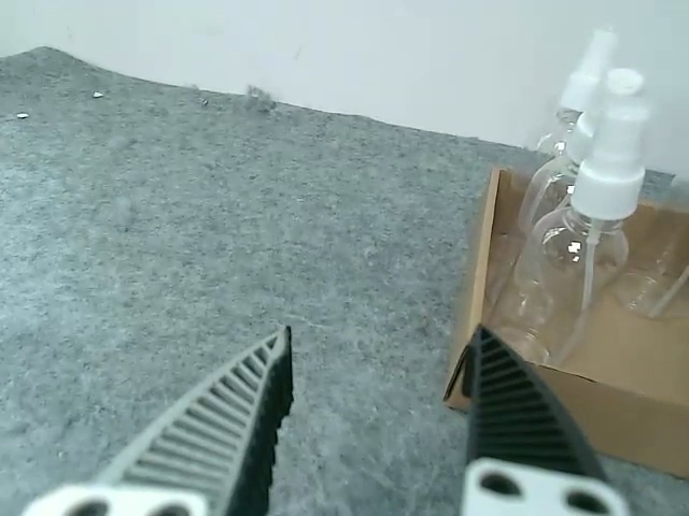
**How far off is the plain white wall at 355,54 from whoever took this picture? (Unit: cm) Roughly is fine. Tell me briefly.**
Depth: 53 cm.

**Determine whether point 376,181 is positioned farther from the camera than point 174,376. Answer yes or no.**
Yes

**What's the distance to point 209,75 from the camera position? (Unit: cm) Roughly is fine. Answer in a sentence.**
It's roughly 59 cm from the lens.

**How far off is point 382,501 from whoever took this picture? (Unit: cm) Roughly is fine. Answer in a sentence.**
I'd say 23 cm.

